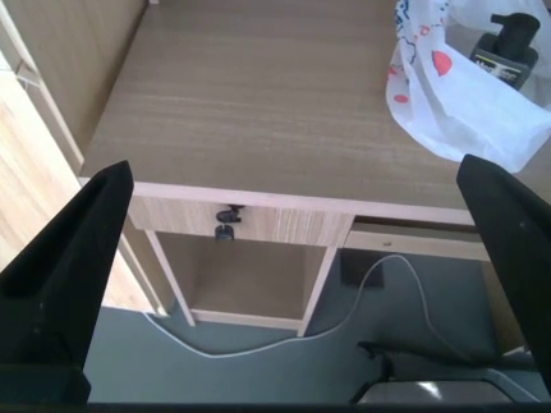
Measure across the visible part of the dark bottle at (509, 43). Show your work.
Actual size ≈ 5.1 cm
Edges: (491, 33), (536, 59)
Size in pixels = √((536 - 491)² + (59 - 33)²) = 52 px
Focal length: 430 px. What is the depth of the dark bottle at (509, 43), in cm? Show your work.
Depth = focal length · actual size / size in pixels = 430 · 5.1 / 52 = 42.2 cm
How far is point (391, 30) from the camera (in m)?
0.601
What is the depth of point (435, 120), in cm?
44.8
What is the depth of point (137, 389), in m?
0.969
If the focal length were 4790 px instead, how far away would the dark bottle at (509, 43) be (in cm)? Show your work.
Depth = focal length · actual size / size in pixels = 4790 · 5.1 / 52 = 469.8 cm
